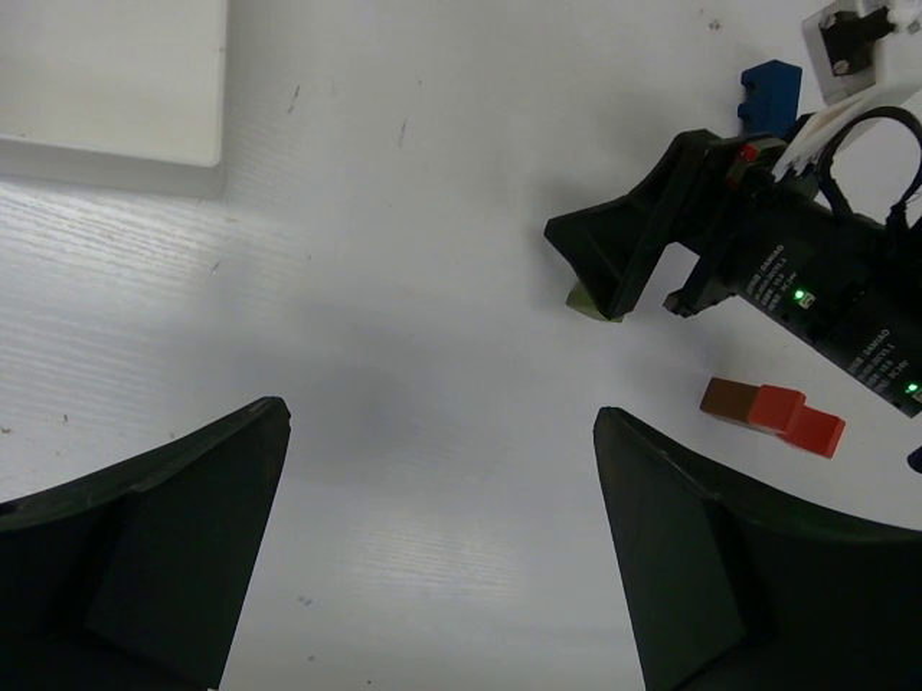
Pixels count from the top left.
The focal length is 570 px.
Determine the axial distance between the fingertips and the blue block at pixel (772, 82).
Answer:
Approximately 33.8 centimeters.
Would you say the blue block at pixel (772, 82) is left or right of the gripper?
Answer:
It's right for the blue block at pixel (772, 82).
